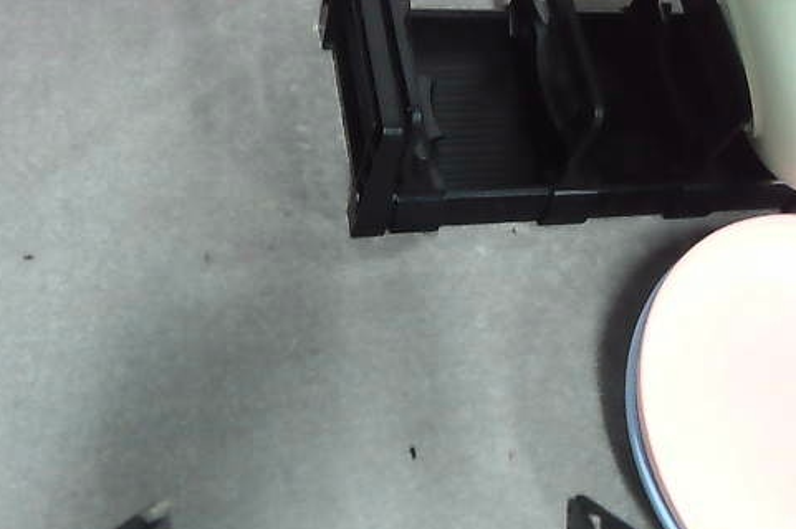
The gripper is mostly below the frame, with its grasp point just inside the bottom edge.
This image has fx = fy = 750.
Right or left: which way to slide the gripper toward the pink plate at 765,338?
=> Relative to the end effector, the pink plate at 765,338 falls on the right.
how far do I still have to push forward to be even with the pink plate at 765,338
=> Depth-wise, along the approach, the pink plate at 765,338 lies in front of the fingers by 23.7 cm.
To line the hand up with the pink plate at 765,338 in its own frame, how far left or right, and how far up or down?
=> The in-plane displacement from the gripper axis to the pink plate at 765,338 amounts to 18.9 cm right and 5.4 cm down.
